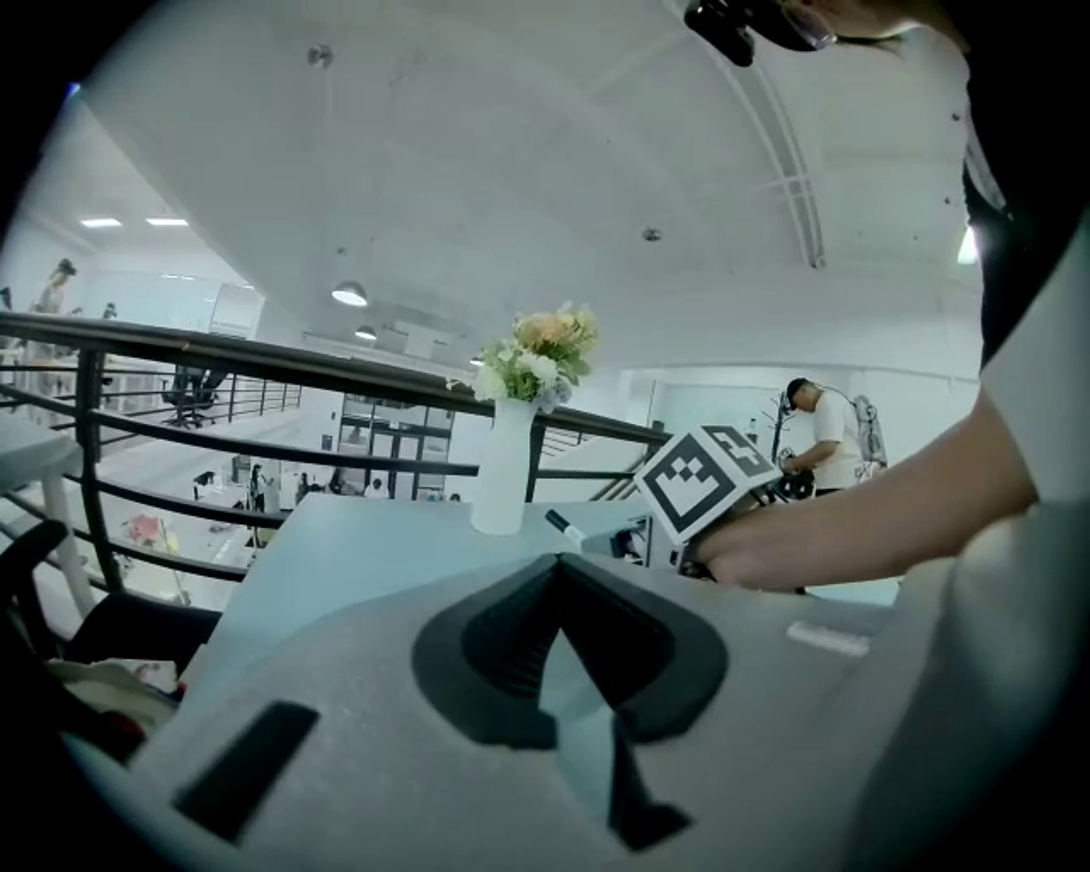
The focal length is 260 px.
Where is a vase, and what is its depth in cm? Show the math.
Pixel: (504, 464)
Endpoints: (480, 464), (526, 470)
Size in pixels = sqrt((526 - 480)^2 + (470 - 464)^2) = 46 px
True size: about 8.0 cm
Depth = focal length * true size / size in pixels = 260 * 8.0 / 46 = 45.2 cm
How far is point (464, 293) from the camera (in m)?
4.919
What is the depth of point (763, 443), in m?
3.985
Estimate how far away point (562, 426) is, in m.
0.889
